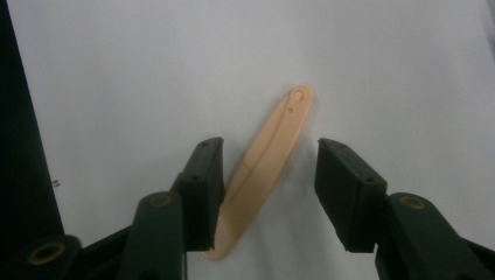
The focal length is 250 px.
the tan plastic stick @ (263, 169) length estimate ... 9 cm.
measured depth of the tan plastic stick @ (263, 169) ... 11 cm.
